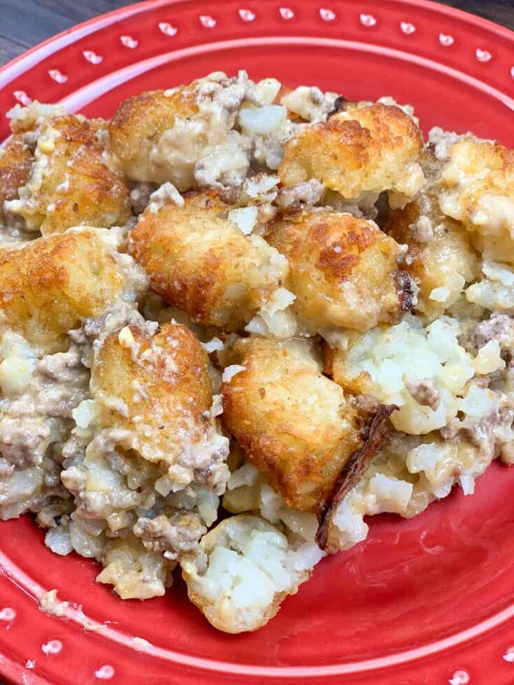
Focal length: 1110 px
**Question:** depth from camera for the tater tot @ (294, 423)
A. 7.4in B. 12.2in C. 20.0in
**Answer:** A. 7.4in

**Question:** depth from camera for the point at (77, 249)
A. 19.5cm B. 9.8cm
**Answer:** A. 19.5cm

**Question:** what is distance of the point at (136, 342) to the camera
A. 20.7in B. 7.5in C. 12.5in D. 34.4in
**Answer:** B. 7.5in

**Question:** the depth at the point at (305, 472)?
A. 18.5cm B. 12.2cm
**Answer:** A. 18.5cm

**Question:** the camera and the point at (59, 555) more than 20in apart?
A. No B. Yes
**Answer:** A. No

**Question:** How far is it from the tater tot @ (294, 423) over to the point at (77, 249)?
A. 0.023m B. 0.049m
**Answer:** B. 0.049m

